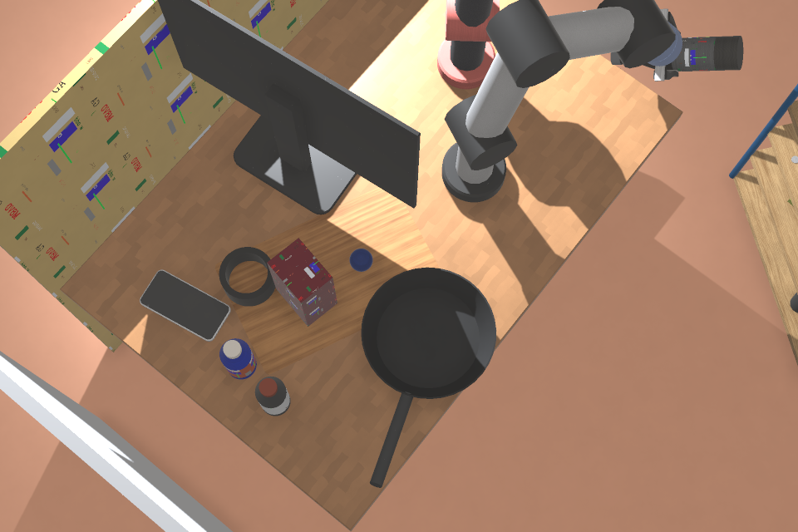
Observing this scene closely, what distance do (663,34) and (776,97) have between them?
139.2 cm

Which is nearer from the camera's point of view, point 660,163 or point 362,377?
point 362,377

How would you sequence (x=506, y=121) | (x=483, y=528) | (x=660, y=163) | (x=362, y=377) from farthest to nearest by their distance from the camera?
(x=660, y=163) > (x=483, y=528) > (x=362, y=377) > (x=506, y=121)

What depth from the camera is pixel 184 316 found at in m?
2.034

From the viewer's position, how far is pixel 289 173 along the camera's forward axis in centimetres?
211.6

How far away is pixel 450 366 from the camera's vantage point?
2.013 metres

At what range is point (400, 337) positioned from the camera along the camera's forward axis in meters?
2.028

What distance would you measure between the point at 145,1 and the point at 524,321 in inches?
51.83

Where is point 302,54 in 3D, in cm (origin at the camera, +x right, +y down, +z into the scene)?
(-19.0, -41.5, 220.1)

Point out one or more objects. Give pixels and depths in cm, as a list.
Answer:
- box [302, 282]: 189.1 cm

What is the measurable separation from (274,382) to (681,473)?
1248 mm

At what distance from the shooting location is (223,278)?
2.013 m

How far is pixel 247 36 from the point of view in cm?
176.5

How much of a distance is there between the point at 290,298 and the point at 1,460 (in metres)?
1.143

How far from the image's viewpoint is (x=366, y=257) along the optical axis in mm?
2035

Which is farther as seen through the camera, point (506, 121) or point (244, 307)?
point (244, 307)

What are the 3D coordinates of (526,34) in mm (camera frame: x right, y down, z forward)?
(187, -340, 1650)

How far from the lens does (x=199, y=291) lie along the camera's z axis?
2.048 metres
